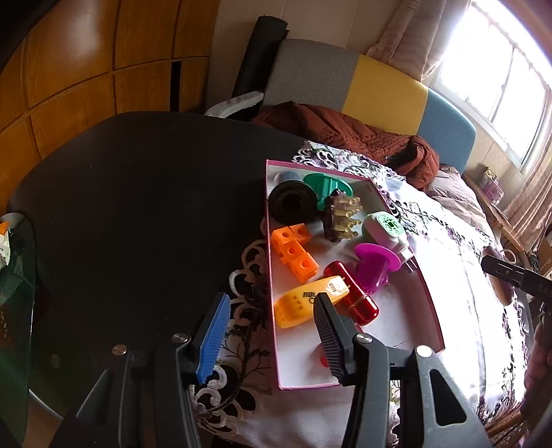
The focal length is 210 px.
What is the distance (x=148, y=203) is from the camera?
0.810 feet

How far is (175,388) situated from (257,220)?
0.224 m

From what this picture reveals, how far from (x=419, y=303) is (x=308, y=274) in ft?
0.492

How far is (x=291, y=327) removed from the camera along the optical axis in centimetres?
17.7

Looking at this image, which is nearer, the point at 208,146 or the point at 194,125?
the point at 208,146

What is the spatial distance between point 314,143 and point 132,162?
35.7 cm

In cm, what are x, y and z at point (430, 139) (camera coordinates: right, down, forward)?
(76.6, -48.9, 71.8)

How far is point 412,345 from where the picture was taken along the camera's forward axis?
0.579 ft

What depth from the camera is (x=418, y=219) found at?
1.137ft

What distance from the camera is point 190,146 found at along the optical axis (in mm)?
359

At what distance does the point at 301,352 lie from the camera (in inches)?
6.41

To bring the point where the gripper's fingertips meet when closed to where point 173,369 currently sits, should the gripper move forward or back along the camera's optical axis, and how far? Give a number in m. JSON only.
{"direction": "back", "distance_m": 0.073}

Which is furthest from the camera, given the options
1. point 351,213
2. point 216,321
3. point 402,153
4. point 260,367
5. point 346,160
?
point 402,153

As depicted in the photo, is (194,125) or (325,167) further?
(194,125)

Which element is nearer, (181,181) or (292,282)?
(292,282)

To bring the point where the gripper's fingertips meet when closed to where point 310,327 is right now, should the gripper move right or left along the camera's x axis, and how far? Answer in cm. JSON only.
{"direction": "right", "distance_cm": 3.6}

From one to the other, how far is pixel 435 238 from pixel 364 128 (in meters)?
0.595

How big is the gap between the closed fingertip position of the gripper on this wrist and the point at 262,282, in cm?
7.5

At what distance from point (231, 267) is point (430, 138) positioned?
1.081 metres

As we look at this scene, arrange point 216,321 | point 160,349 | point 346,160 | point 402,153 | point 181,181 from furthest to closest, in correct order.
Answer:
point 402,153 → point 346,160 → point 181,181 → point 216,321 → point 160,349

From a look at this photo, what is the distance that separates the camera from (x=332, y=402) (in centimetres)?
13.6

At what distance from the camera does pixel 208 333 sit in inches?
3.20

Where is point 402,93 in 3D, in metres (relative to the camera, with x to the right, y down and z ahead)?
(0.599, -0.673, 0.651)

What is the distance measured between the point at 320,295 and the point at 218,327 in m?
0.056

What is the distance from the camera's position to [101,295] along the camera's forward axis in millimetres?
157

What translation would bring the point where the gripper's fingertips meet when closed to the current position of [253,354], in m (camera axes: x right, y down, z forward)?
(-0.014, 0.059, 0.026)

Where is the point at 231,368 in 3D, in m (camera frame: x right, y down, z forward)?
(-0.032, 0.102, 0.146)
